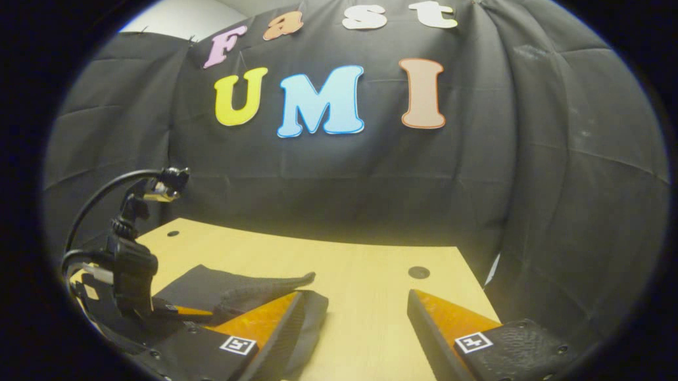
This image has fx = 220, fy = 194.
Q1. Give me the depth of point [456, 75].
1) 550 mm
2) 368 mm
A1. 1

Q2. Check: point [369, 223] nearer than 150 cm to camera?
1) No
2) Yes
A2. 2

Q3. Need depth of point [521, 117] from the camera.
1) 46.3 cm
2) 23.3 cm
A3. 1

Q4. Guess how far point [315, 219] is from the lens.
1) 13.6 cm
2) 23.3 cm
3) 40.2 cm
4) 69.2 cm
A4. 4

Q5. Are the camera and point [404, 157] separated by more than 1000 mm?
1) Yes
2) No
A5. 2

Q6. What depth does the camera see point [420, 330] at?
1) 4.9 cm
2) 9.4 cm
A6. 2

